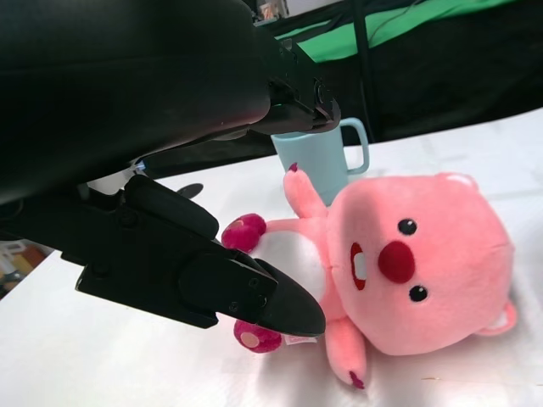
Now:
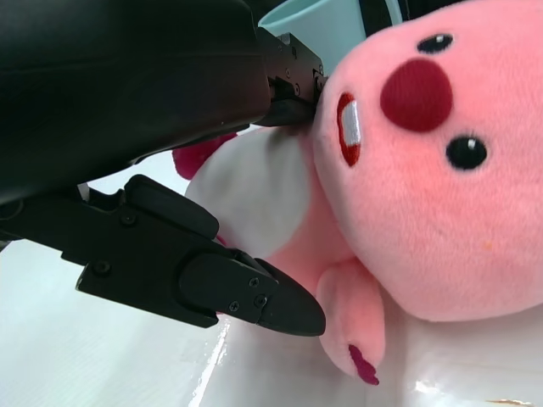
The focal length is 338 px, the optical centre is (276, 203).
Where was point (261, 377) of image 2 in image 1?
[284, 378]
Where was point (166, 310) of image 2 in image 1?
on the gripper
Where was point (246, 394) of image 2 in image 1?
[274, 389]
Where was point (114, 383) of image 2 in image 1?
[169, 392]
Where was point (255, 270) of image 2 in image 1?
on the gripper
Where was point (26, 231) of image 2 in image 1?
on the gripper
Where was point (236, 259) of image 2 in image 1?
on the gripper
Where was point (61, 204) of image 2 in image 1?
on the gripper
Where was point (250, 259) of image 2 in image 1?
on the gripper
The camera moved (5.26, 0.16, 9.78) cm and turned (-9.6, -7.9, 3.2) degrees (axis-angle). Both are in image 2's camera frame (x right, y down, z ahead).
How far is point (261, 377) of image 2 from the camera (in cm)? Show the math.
Match in image 1: (284, 378)
Lens distortion: small
Without the rotation = (284, 378) rotated by (9.6, 7.9, -3.2) degrees = (337, 311)
Parallax in x = 337 - 261 = 76 px
Pixels from centre = 337 - 276 = 61 px
Depth = (focal length * move right - pixels from centre * move ahead) / parallax = (338 * 5.26 - 61 * 9.78) / 76 = (1777.88 - 596.58) / 76 = 1181.3 / 76 = 15.5 cm
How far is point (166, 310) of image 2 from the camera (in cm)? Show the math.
Match in image 1: it moves with the camera, so can't triangulate
Depth by eye ~ 9.0 cm
